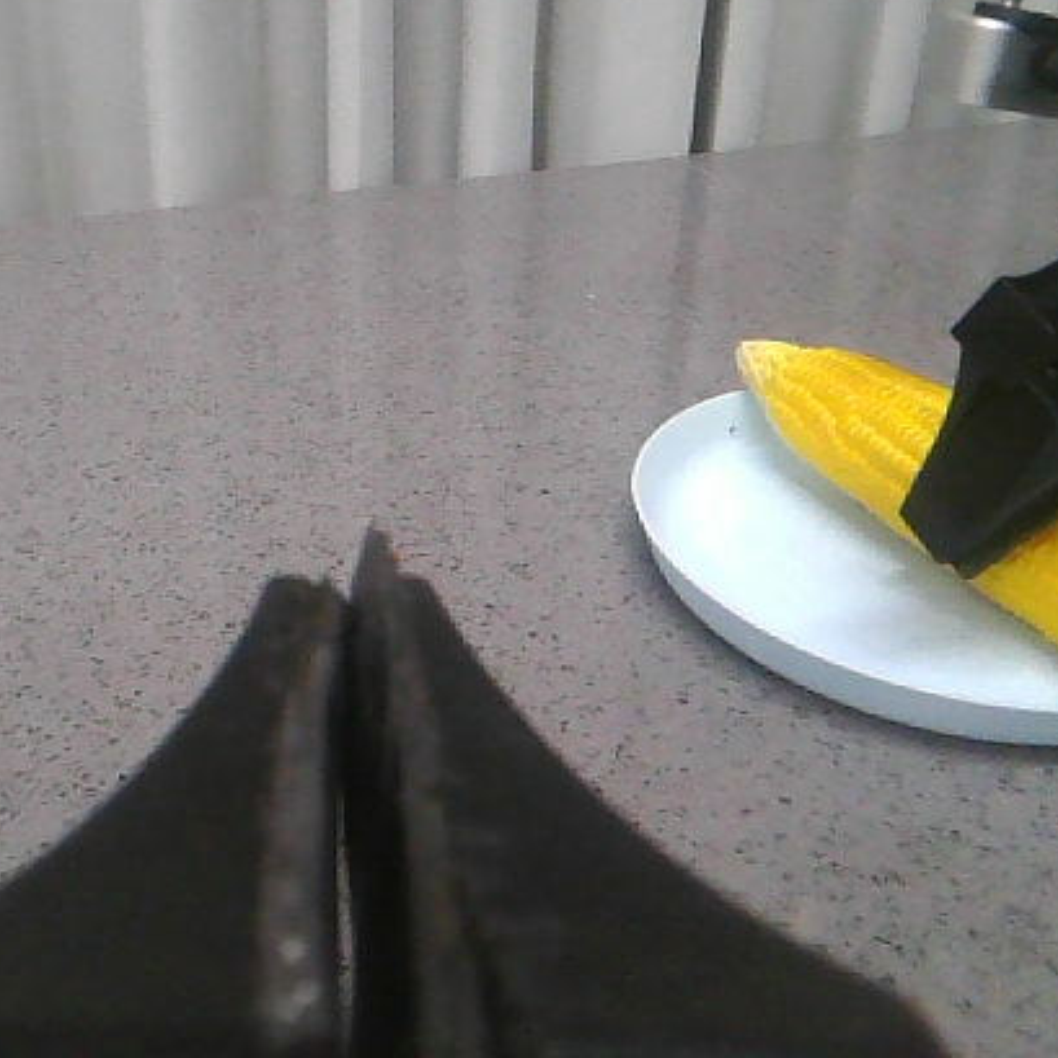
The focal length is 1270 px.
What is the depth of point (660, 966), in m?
0.062
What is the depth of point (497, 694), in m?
0.095
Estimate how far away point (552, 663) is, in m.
0.364
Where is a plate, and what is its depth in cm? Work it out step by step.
Position in the image: (803, 580)
Endpoints: (643, 451), (1056, 744)
Apparent size = √((1056 − 643)² + (744 − 451)²) = 506 px
Actual size ≈ 15.1 cm
Distance = focal length × actual size ÷ apparent size = 1270 × 15.1 ÷ 506 = 37.9 cm
